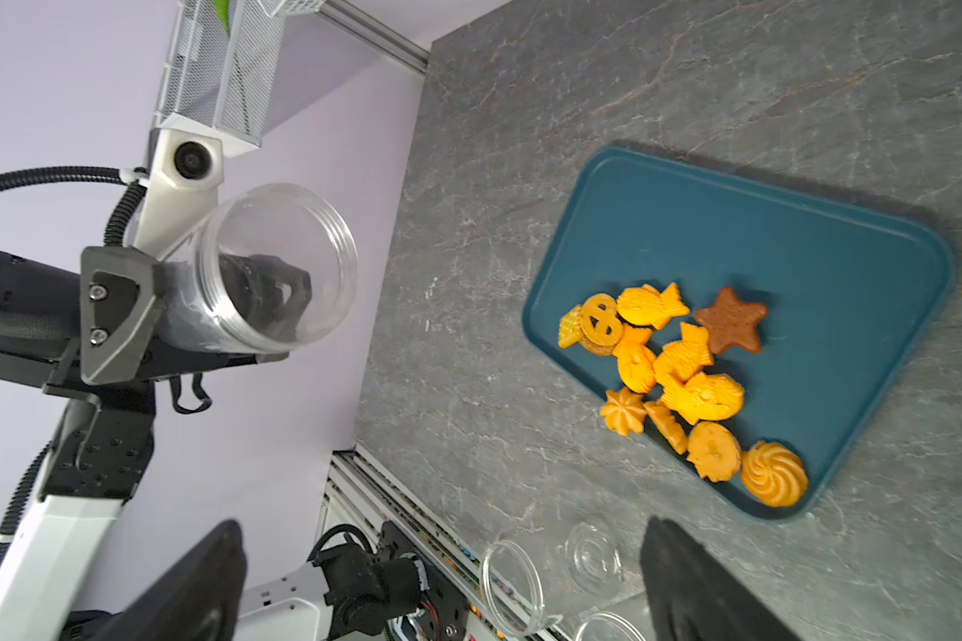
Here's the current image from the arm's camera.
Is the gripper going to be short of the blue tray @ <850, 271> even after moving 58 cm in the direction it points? nope
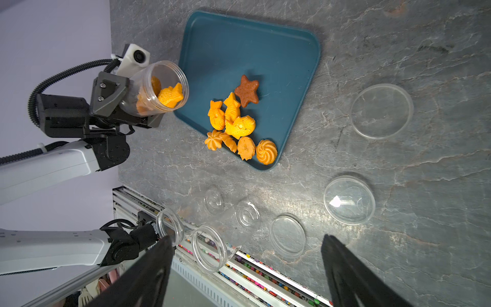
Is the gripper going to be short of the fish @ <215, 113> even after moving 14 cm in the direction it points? yep
